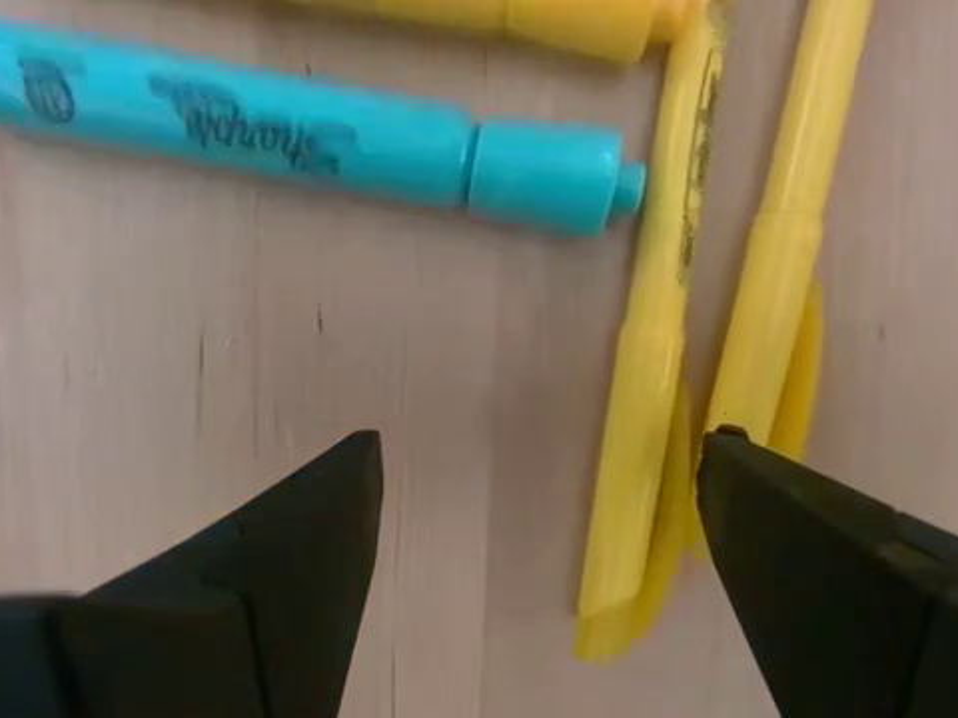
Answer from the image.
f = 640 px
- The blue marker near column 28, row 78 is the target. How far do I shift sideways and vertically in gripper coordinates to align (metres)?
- In the tool frame, pointing the fingers straight at the blue marker near column 28, row 78 calls for a shift of 0.082 metres to the left and 0.062 metres up.
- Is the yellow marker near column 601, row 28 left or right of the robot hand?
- Going by the photo, right.
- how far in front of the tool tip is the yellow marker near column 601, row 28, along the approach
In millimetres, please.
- It's 20 millimetres.
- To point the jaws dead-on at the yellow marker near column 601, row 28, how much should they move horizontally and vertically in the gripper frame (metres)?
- The in-plane displacement from the gripper axis to the yellow marker near column 601, row 28 amounts to 0.012 metres to the right and 0.070 metres up.
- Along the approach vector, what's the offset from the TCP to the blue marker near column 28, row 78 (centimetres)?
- Approx. 1.7 centimetres.
